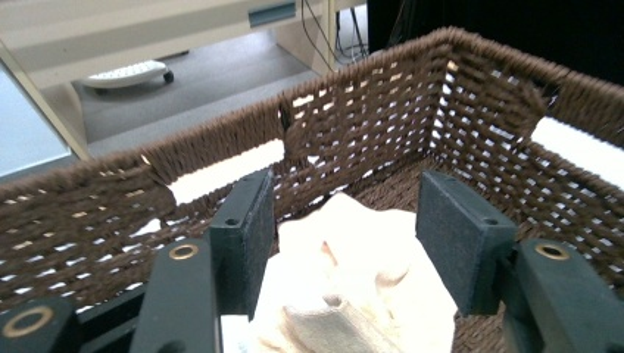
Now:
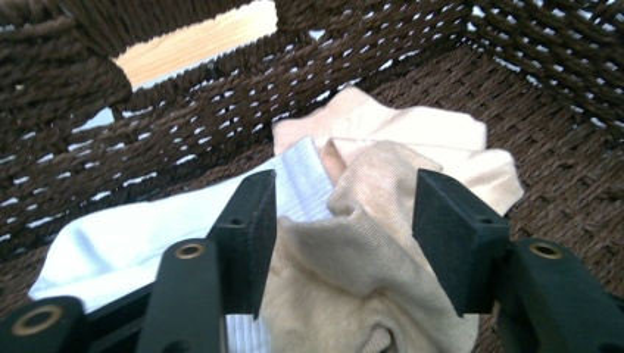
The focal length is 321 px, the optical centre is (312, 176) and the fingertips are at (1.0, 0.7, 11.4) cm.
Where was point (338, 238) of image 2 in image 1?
[331, 323]
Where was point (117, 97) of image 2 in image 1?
[166, 211]
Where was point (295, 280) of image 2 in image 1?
out of view
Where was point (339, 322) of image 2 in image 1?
out of view
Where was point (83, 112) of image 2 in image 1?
[140, 223]
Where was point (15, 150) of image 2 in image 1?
[87, 253]
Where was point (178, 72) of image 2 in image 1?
[210, 191]
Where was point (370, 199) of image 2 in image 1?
[354, 290]
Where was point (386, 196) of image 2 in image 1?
[367, 287]
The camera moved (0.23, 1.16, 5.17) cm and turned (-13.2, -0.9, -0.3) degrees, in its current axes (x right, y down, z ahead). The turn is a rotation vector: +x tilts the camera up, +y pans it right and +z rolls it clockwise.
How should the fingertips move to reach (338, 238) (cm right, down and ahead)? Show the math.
In image 1: (331, 323)
Lens distortion: small
With the camera's turn undone = (331, 323) rotated by (13.2, 0.9, 0.3) degrees = (334, 241)
Disparity in x = 334 - 338 = -4 px, too small to triangulate
Depth by eye ~ 10.6 cm
Right of the camera = (x - centre x) * depth / focal length = (338 - 312) * 10.6 / 321 = 0.9 cm
Down from the camera = (y - centre y) * depth / focal length = (238 - 176) * 10.6 / 321 = 2.0 cm
From the fingertips = (right, down, depth) - fingertips = (0.9, 2.0, 10.6) - (1.0, 0.7, 11.4) = (-0.1, 1.3, -0.8) cm
Between the fingers? maybe
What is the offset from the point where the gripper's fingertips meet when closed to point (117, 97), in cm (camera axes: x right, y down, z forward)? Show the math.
In image 1: (166, 211)
Lens distortion: small
With the camera's turn undone = (166, 211) rotated by (13.2, 0.9, 0.3) degrees = (172, 136)
Disparity in x = 172 - 117 = 55 px
Pixels from centre = 172 - 312 = -140 px
Depth = (focal length * move right - pixels from centre * move ahead) / disparity = (321 * 0.23 - (-140) * 5.17) / 55 = (73.83 - (-723.8)) / 55 = 797.63 / 55 = 14.5 cm
Right of the camera = (x - centre x) * depth / focal length = (117 - 312) * 14.5 / 321 = -8.8 cm
Down from the camera = (y - centre y) * depth / focal length = (97 - 176) * 14.5 / 321 = -3.6 cm
From the fingertips = (right, down, depth) - fingertips = (-8.8, -3.6, 14.5) - (1.0, 0.7, 11.4) = (-9.8, -4.3, 3.1) cm
Between the fingers? no
